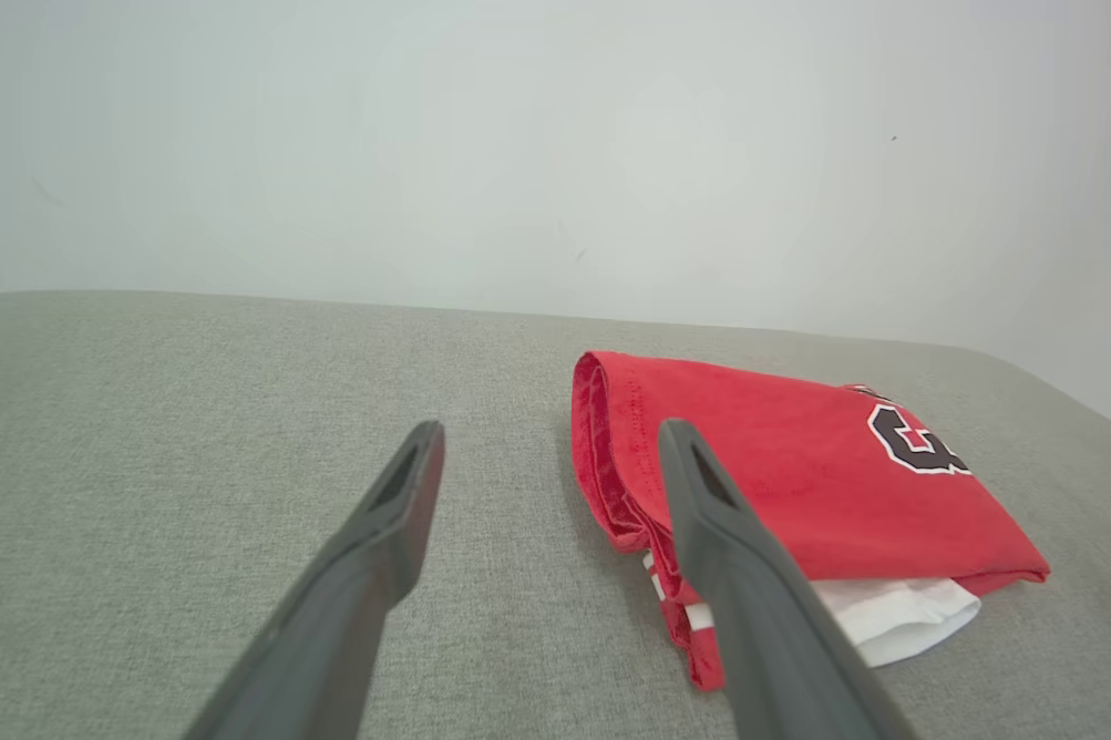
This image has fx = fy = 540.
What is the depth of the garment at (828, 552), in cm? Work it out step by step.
Real size ≈ 14.4 cm
Edge pixels: (716, 365), (893, 660)
Apparent size = √((893 - 716)² + (660 - 365)²) = 344 px
Depth = focal length · real size / apparent size = 540 · 14.4 / 344 = 22.6 cm
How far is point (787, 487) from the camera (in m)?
0.23
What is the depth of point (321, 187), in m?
0.56
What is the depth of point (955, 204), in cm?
65.2
